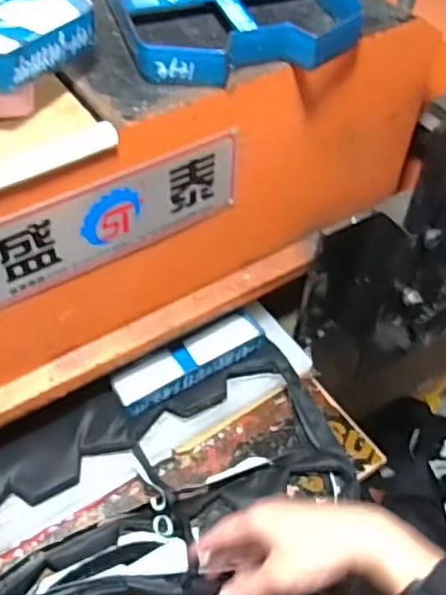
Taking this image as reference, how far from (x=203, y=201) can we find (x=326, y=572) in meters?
0.354

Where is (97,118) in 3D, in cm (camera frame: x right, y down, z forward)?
(-10.7, -15.2, 52.4)

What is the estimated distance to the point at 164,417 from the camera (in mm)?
760

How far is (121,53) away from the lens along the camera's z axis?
58.9cm

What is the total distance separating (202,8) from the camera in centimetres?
64.1

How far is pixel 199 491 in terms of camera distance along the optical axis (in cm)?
72.8

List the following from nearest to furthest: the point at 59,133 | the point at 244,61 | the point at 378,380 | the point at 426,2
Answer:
1. the point at 59,133
2. the point at 244,61
3. the point at 426,2
4. the point at 378,380

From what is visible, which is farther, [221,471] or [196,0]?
[221,471]

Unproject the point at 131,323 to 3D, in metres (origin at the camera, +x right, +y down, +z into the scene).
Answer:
(-0.105, 0.029, 0.719)

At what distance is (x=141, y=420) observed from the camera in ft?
2.402

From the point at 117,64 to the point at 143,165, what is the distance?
10.7 centimetres

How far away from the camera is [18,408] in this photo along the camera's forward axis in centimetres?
65.4

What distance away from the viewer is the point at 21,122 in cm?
52.7

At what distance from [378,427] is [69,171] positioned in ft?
3.924

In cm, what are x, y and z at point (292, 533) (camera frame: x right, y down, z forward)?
(5.5, 18.8, 51.7)

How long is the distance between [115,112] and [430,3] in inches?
22.52

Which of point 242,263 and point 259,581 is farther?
point 242,263

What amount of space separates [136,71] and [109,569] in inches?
18.78

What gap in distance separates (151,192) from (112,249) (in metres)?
0.068

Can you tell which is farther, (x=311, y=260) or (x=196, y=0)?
(x=311, y=260)

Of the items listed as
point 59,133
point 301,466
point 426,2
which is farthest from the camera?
point 426,2

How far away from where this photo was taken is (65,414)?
0.737 metres

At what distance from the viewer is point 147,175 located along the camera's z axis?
567 millimetres
